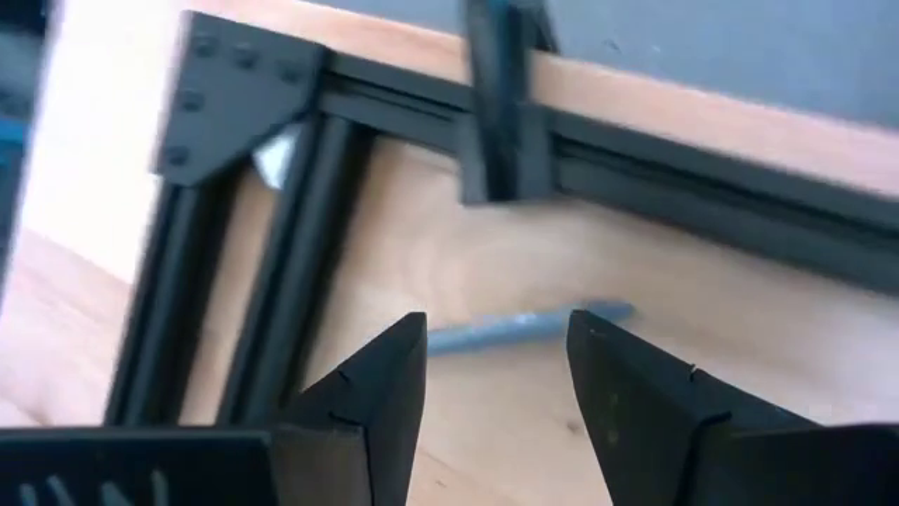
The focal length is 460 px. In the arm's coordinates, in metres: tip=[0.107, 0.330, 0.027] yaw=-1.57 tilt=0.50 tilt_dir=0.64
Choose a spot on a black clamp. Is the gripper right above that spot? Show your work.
Black clamp: pixel (503, 132)
Where the gripper would land: (522, 321)
Gap right in the picture ≈ 0.002 m
Gap up in the picture ≈ 0.051 m
Picture right, in the arm's axes = (cos(yaw), sin(yaw)) = (cos(-1.57), sin(-1.57)) = (0.001, -1.000)
Picture up, in the arm's axes = (-sin(yaw), cos(yaw)) = (1.000, 0.001)
Move = gap right × picture right + gap up × picture up = 0.002 × (0.001, -1.000) + 0.051 × (1.000, 0.001) = (0.051, -0.002) m
New position = tip + move = (0.107, 0.330) + (0.051, -0.002) = (0.158, 0.328) m
Distance to move = √(0.051² + (-0.002)²) = 0.051 m
Lined up (within 0.02 m)? 0.051 ≥ 0.02, so no
